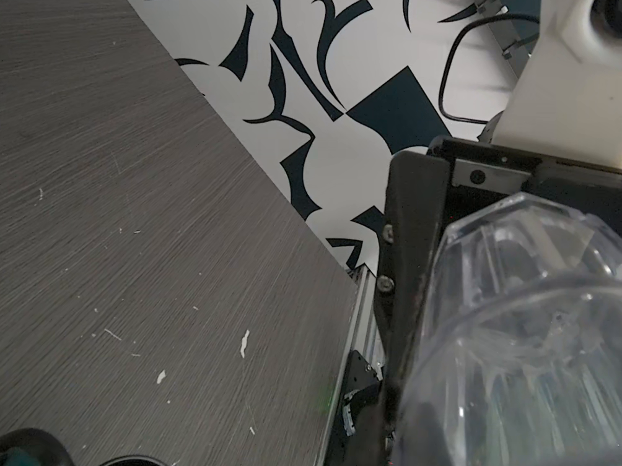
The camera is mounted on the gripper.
Input: Depth to the spot at <381, 40>, please.
Output: Approximately 67.9 centimetres.
Input: does the spot at <191, 44> exceed 40 centimetres in distance from the camera
Output: Yes.
Input: Could you estimate how far the spot at <296, 143> is from the camera?
Output: Approximately 79.5 centimetres.
Input: How far from the camera would you say the spot at <367, 65> is?
Output: Approximately 70.3 centimetres.
Input: quick q: the spot at <43, 434> under 60 centimetres from the cam?
Output: Yes.
Input: Say how far the spot at <296, 143> is from the spot at <191, 44>.
Output: Approximately 23.7 centimetres.
Input: Looking at this photo, what's the depth of the spot at <64, 86>?
Output: Approximately 51.7 centimetres.
